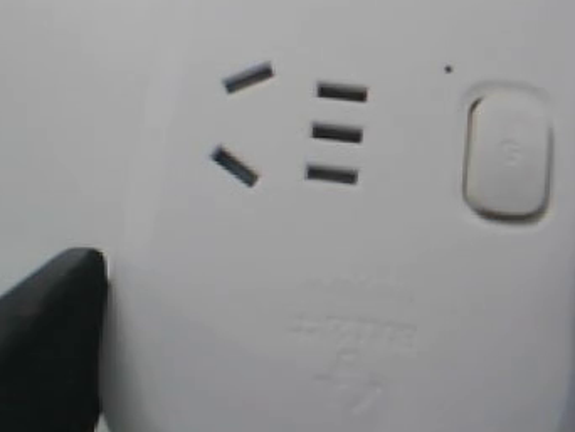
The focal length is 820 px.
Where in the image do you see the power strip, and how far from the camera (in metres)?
(350, 306), 0.115 metres

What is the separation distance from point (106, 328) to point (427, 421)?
4.5 centimetres

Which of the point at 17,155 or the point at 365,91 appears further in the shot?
the point at 17,155

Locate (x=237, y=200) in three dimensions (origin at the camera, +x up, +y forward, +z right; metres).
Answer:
(0.002, 0.117, -0.007)

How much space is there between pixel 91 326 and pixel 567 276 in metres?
0.07

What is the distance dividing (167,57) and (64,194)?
42mm

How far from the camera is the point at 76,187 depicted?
0.500ft

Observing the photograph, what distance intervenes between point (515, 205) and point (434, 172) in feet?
0.04

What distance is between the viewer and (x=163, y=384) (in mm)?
98

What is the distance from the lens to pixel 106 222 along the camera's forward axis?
151 mm

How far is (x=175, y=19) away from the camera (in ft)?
0.40

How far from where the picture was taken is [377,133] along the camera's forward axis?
118 millimetres

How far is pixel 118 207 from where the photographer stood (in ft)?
0.50

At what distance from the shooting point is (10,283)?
15.1cm

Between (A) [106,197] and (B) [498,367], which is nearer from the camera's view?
(B) [498,367]

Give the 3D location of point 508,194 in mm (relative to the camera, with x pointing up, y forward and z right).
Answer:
(3, 116, 31)

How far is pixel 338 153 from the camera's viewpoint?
118 mm
